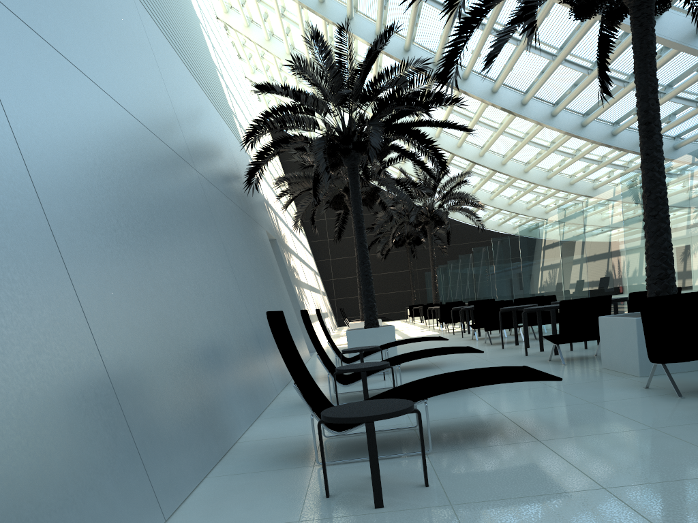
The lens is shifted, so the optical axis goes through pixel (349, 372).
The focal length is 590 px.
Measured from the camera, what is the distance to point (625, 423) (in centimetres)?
450

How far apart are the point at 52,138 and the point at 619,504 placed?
390cm

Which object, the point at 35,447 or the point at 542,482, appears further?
the point at 542,482

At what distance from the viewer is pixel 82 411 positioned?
294 centimetres

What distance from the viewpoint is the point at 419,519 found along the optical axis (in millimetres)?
3037

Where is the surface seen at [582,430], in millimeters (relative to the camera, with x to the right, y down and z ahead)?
(1747, 440, 4446)

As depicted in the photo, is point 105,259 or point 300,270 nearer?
point 105,259

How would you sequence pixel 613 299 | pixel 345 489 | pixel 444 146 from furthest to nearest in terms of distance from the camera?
pixel 444 146 → pixel 613 299 → pixel 345 489

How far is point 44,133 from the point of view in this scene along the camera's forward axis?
11.9ft

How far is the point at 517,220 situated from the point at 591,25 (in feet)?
76.3

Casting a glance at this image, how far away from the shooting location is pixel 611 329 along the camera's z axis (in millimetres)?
7048

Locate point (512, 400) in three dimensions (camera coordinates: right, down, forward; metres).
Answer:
(1.64, 0.29, 5.96)

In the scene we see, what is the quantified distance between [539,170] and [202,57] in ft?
49.3

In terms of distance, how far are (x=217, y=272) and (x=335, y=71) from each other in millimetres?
6217

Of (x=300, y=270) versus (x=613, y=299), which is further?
(x=300, y=270)

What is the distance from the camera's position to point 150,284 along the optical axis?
15.1ft

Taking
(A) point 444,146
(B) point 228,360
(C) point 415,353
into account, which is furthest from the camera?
(A) point 444,146

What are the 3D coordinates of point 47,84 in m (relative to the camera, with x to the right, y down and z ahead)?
(-2.00, -1.90, 3.93)

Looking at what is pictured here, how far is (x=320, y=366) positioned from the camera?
12.2m

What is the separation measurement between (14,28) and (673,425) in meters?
5.13

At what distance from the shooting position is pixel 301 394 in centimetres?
425

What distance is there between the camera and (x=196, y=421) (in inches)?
180

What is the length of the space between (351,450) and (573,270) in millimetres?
8930
